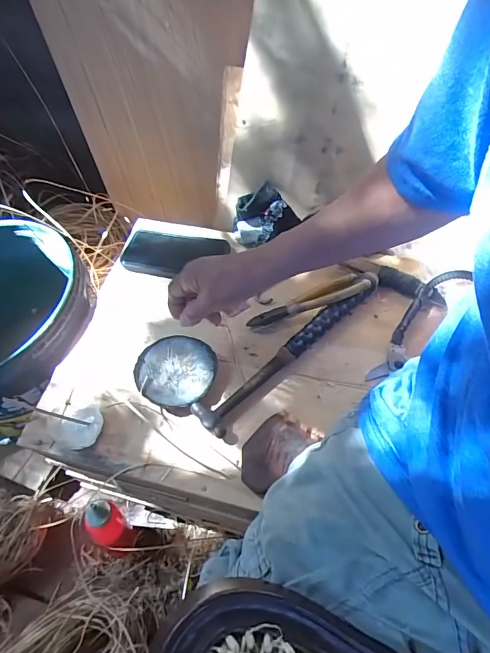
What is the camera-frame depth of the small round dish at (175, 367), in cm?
49.6
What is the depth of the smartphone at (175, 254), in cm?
60.7
